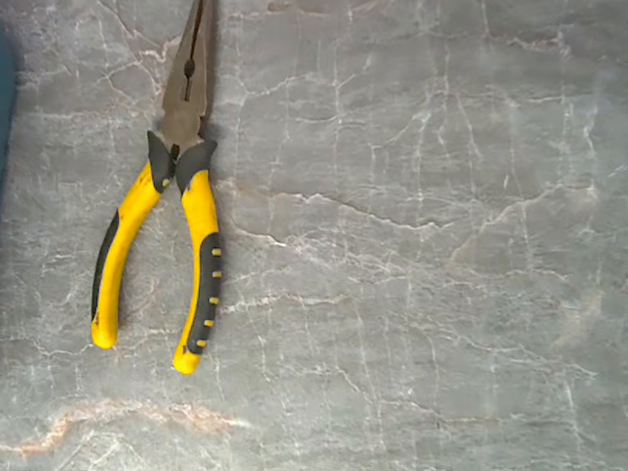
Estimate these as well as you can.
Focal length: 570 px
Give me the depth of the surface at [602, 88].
9.9in.
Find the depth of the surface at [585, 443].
9.9in.
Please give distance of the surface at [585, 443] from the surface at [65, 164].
10.1in.
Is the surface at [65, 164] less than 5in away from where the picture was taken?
Nope.
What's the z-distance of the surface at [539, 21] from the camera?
10.0in.
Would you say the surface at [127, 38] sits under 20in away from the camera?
Yep.
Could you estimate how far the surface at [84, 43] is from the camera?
10.7in.
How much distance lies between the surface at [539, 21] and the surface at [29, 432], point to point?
11.5in.
